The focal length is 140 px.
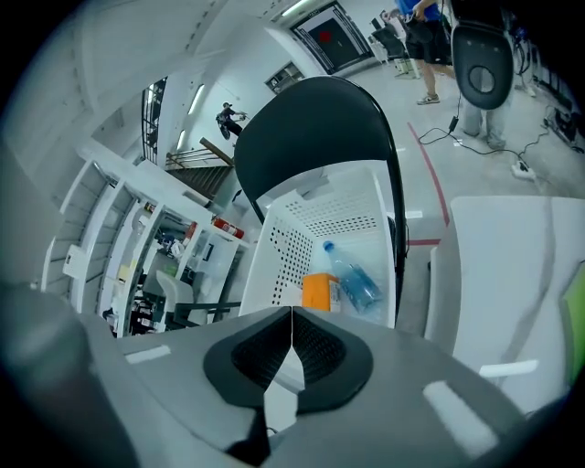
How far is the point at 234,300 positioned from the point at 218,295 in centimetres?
18.3

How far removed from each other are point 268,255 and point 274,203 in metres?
0.14

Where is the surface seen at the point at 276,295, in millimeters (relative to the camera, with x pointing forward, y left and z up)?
(316, 39, -138)

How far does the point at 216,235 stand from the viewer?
127.4 centimetres

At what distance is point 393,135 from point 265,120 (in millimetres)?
1349

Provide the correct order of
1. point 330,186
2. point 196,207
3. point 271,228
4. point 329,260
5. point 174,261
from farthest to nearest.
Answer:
1. point 196,207
2. point 174,261
3. point 329,260
4. point 271,228
5. point 330,186

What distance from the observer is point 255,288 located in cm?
28.1

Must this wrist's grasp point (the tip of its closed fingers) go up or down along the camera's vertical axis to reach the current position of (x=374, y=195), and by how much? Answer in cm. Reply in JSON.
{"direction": "up", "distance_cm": 14.0}

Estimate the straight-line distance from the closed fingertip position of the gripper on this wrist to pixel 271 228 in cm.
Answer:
25.0

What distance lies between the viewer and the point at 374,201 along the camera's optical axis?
0.27m

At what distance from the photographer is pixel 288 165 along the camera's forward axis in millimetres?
321

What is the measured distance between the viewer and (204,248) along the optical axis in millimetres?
1180

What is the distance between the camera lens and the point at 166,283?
74.5 centimetres

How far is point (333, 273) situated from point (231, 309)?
136.1cm

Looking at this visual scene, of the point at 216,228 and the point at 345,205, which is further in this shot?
the point at 216,228

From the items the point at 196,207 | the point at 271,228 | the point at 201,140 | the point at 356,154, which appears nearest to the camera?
the point at 356,154

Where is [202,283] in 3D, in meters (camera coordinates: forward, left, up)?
(1.413, 1.062, -0.538)

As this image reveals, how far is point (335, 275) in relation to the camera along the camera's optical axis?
372 mm

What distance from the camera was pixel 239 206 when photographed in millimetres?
2021

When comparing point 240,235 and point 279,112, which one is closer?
point 279,112

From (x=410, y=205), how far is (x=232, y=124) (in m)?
4.41

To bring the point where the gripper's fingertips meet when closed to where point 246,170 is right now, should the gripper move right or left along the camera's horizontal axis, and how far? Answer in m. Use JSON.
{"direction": "left", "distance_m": 0.134}

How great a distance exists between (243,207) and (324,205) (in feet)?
6.34

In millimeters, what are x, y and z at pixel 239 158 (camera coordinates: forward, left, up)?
(364, 158, 238)

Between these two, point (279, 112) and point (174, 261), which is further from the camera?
point (174, 261)

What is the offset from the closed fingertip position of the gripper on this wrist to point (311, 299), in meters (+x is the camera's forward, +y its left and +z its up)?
(0.195, -0.050, -0.088)

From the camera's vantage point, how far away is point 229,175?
3501mm
